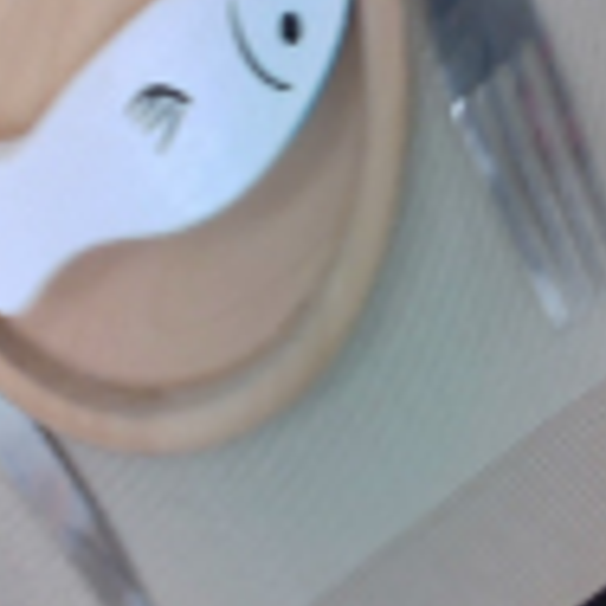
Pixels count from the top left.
distance from camera to the knife blade at (74, 551)?
a: 5.2 centimeters
b: 10.5 centimeters
c: 21.2 centimeters
d: 2.6 centimeters
Answer: c
The fish at (157, 99) or the point at (596, 486), which one's closer?
a: the point at (596, 486)
b: the fish at (157, 99)
Answer: b
Is the gap between the camera and the point at (493, 261) smaller than 10 centimeters?
a: No
b: Yes
Answer: a
